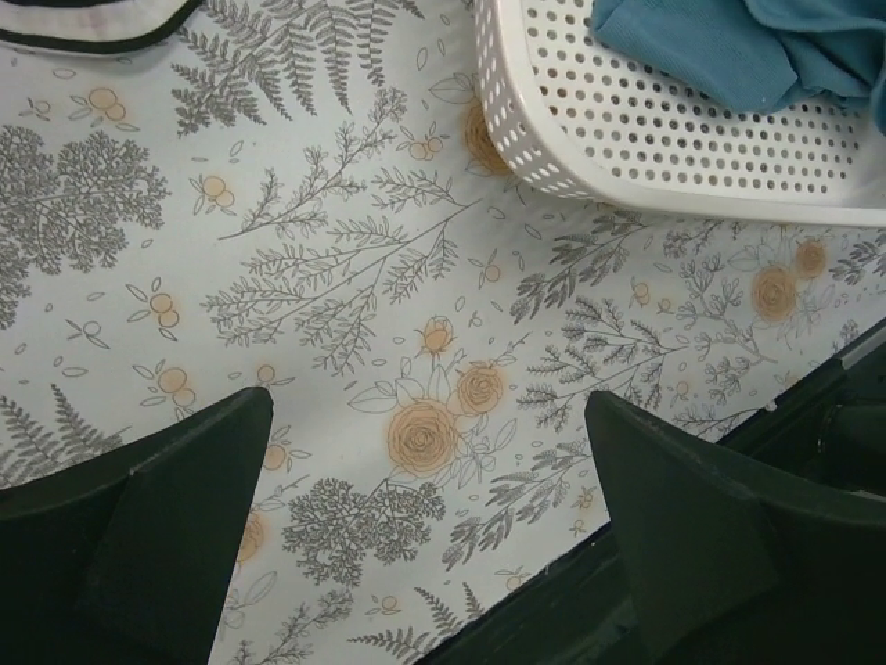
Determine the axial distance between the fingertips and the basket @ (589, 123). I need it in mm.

Close to 215 millimeters.

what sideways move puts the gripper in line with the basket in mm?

Probably 91 millimeters right.

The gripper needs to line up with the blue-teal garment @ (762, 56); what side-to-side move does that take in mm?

Something like 194 millimeters right.

